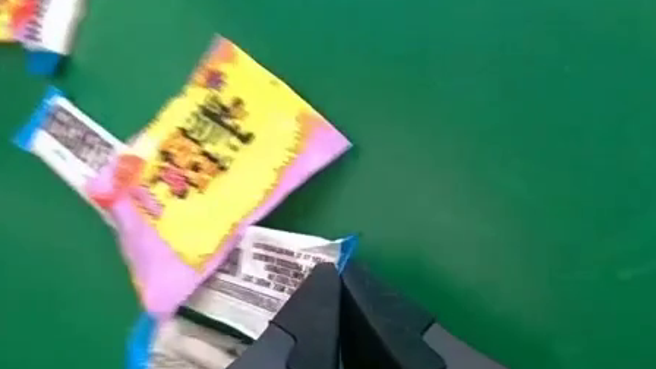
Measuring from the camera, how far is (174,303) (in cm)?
14.6

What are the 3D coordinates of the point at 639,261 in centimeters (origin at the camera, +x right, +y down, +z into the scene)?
(7.0, 1.7, 11.0)

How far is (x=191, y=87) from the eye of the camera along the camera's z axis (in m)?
0.17

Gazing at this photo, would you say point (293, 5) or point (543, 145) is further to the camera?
point (293, 5)

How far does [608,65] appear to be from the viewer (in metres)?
0.12

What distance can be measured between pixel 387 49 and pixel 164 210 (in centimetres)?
9.1

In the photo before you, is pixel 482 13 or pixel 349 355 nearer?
pixel 349 355

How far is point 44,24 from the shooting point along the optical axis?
0.751ft

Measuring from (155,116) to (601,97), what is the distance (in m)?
0.15

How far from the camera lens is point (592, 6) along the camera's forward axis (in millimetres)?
126

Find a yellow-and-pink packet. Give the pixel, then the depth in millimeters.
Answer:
(217, 157), 159 millimeters

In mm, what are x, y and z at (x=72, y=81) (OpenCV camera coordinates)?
(-123, -50, 221)

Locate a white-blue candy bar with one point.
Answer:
(256,273)

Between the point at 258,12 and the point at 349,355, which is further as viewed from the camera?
the point at 258,12

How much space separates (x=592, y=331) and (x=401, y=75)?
0.08 meters

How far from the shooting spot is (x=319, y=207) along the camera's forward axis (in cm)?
14.8

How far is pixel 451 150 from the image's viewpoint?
13.4cm

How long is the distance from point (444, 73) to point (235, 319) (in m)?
0.09

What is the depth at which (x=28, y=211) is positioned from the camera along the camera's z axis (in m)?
0.22
